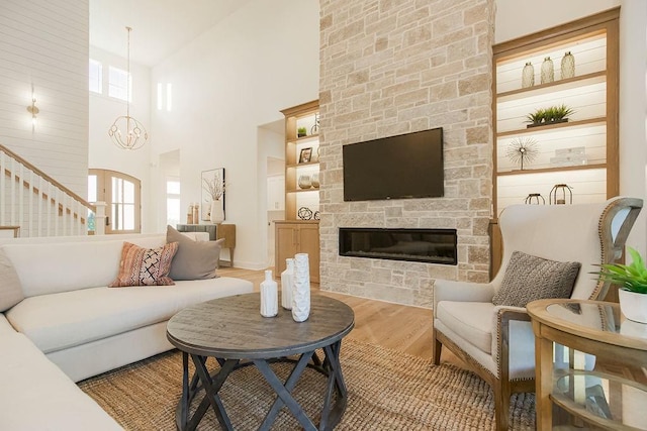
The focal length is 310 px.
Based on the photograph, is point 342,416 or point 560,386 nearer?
point 560,386

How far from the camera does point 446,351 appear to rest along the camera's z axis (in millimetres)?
2264

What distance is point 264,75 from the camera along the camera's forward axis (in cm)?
586

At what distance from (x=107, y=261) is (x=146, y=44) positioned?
7.29 m

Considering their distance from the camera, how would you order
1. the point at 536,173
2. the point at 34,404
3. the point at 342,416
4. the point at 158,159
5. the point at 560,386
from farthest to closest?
the point at 158,159
the point at 536,173
the point at 342,416
the point at 560,386
the point at 34,404

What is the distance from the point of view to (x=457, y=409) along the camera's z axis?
155 cm

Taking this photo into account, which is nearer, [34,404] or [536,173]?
[34,404]

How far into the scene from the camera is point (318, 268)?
4.56m

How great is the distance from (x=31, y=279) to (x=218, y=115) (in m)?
5.25

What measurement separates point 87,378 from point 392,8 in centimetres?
444

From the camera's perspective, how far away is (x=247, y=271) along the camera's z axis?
586 centimetres

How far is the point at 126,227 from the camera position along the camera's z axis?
8.09m

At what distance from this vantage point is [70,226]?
4.74 meters

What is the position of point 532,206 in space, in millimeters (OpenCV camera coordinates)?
(1408, -61, 2090)

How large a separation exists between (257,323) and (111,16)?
8019 millimetres

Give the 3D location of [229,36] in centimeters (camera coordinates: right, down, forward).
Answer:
(-196, -375, 650)

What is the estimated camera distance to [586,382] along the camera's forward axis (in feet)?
3.98

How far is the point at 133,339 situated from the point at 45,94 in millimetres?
5351

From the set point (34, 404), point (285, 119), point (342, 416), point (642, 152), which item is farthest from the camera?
point (285, 119)

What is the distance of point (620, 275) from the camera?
3.65ft

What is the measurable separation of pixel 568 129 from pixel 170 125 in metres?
7.97

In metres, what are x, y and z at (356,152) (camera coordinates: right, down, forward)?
(0.42, -0.80, 3.94)

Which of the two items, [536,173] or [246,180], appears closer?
[536,173]
